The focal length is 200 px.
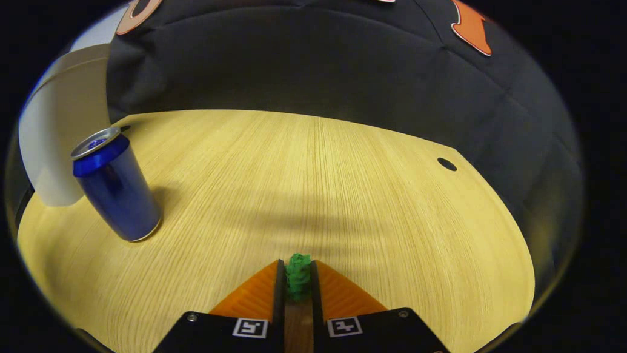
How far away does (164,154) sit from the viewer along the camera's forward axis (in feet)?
0.812

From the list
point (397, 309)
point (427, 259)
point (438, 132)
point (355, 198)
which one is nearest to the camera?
point (397, 309)

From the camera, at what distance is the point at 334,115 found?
0.429 m

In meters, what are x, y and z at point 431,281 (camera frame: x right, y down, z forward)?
(0.127, 0.116, 0.144)

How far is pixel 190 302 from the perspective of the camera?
0.098 meters

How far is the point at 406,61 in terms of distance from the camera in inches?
11.77

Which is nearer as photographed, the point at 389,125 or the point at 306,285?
the point at 306,285

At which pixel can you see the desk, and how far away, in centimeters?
[327, 179], 25.2 centimeters

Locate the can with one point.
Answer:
(116,187)

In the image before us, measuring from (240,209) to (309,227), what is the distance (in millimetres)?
75

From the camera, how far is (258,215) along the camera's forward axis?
0.187 metres

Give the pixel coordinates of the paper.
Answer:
[298,276]

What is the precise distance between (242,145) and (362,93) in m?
0.278

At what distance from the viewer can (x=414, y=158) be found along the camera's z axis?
34.9 cm

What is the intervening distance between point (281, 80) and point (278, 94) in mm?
38

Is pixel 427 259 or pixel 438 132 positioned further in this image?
pixel 438 132

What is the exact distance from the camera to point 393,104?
0.386 metres

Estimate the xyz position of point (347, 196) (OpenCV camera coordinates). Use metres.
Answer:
(0.041, 0.027, 0.230)

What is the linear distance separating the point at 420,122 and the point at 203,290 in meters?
0.530

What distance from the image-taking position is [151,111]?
0.393 metres
